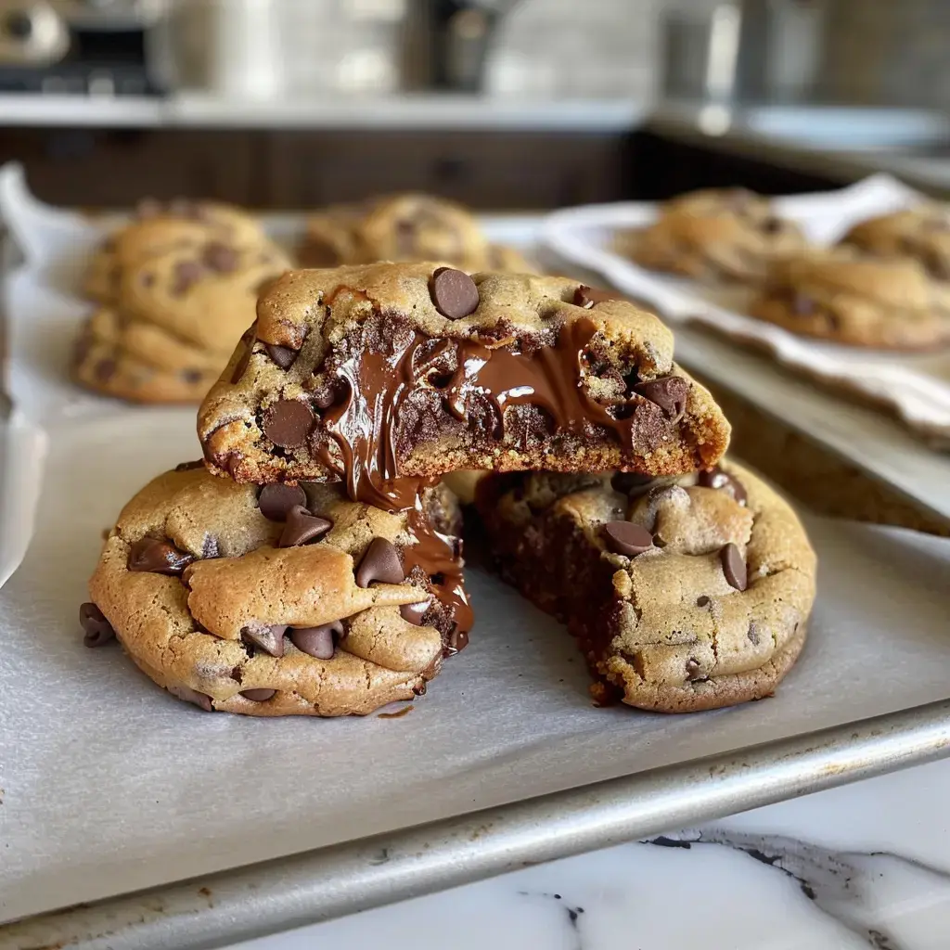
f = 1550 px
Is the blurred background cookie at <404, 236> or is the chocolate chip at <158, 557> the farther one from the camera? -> blurred background cookie
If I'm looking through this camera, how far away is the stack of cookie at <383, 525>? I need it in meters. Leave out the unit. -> 0.281
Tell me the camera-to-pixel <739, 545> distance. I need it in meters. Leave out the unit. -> 0.295
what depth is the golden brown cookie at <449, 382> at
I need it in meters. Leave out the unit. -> 0.275
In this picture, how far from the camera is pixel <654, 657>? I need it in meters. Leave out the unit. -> 0.275
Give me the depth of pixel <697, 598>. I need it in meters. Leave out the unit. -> 0.282
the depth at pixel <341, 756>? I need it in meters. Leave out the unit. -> 0.265
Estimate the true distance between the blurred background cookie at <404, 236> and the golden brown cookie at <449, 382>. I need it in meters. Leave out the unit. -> 0.206
